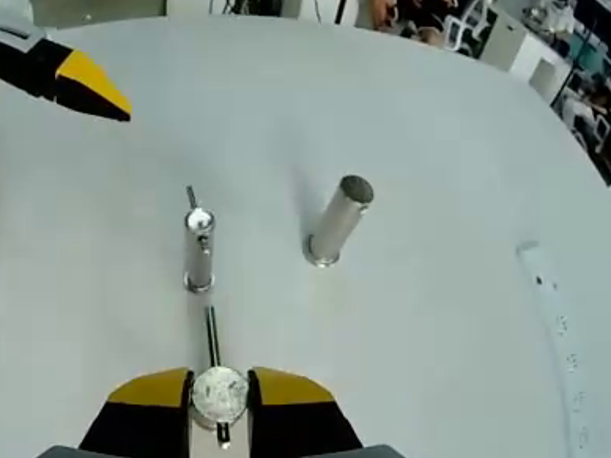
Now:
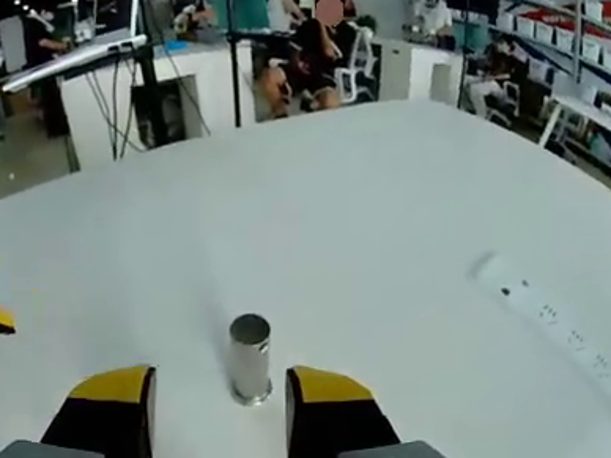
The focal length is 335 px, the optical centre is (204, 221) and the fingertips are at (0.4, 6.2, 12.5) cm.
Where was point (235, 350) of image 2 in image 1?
[332, 207]
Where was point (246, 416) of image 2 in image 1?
[312, 276]
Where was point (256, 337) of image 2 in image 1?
[362, 196]
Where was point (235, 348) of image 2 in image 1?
[334, 205]
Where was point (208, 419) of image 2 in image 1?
[276, 269]
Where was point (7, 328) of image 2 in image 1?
[123, 114]
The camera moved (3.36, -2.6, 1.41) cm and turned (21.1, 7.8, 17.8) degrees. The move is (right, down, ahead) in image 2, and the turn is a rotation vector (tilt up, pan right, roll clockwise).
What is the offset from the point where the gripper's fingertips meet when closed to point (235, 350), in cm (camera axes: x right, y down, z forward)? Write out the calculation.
Match in image 1: (332, 207)
Lens distortion: too large to triangulate
Depth ≈ 15.4 cm
Right of the camera ≈ 1.5 cm
Down from the camera ≈ 6.2 cm
Offset = (right, down, depth) - fingertips = (1.5, 6.2, 15.4) - (0.4, 6.2, 12.5) = (1.1, 0.0, 2.9) cm
Between the fingers? no
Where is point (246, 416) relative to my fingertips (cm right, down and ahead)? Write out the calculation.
Match in image 1: (312, 276)
Lens distortion: noticeable, but triangulation still works here
With the camera's turn undone = (312, 276) rotated by (-21.1, -7.8, -17.8) degrees = (306, 376)
Parallax in x = 306 - 246 = 60 px
Pixels from centre = 306 - 204 = 102 px
Depth = (focal length × move right - pixels from centre × move ahead) / parallax = (335 × 3.36 - 102 × 1.41) / 60 = (1125.6 - 143.82) / 60 = 981.78 / 60 = 16.4 cm
Right of the camera ≈ 2.3 cm
Down from the camera ≈ 10.9 cm
Offset = (right, down, depth) - fingertips = (2.3, 10.9, 16.4) - (0.4, 6.2, 12.5) = (1.9, 4.7, 3.9) cm
Between the fingers? no
